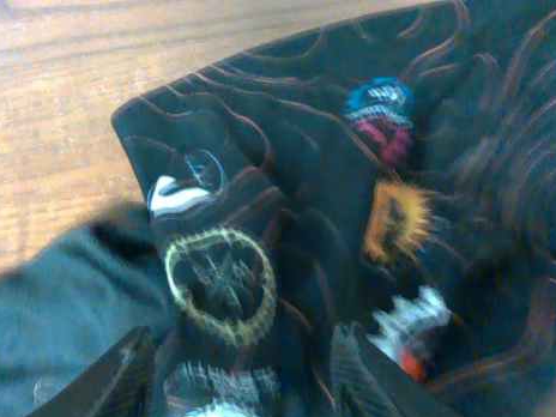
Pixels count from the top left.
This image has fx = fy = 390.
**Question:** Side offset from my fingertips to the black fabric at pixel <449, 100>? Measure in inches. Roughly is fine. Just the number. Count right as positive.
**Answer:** 4

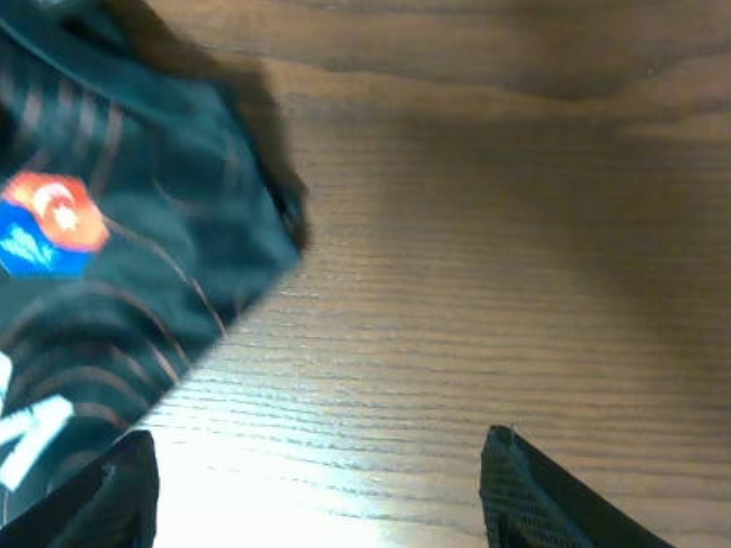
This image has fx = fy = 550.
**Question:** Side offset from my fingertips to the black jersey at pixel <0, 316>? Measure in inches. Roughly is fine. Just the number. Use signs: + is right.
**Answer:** -5

